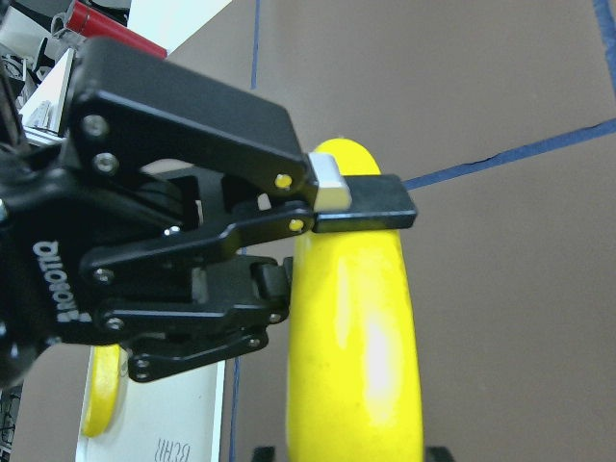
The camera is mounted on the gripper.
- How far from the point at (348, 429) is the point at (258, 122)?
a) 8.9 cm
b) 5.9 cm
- a)
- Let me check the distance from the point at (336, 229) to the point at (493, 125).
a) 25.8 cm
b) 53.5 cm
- a)
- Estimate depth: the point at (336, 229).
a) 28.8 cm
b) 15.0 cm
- b)
